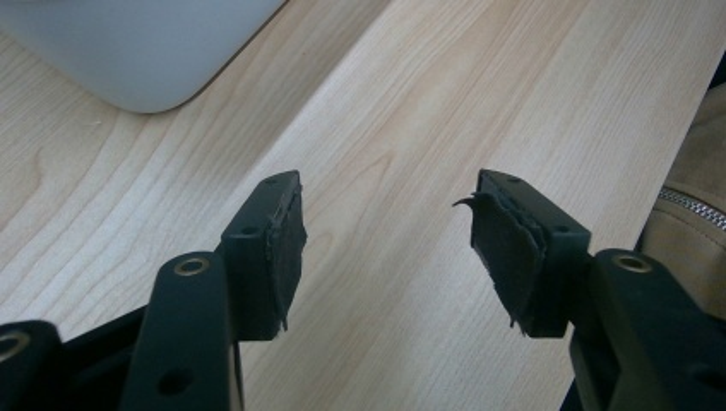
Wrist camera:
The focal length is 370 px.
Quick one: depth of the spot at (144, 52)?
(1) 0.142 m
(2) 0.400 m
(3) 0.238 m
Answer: (1) 0.142 m
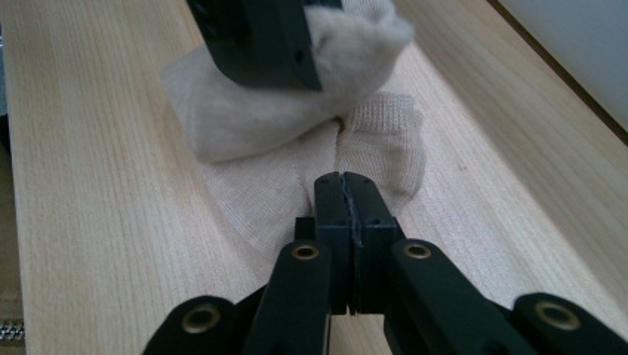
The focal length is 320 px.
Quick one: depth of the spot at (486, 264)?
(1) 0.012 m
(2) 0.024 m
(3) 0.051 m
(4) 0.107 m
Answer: (4) 0.107 m
